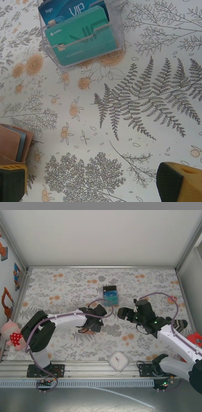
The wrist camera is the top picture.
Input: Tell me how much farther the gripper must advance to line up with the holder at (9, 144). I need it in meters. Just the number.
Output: 0.143
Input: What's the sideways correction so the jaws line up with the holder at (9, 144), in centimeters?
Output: left by 9.9
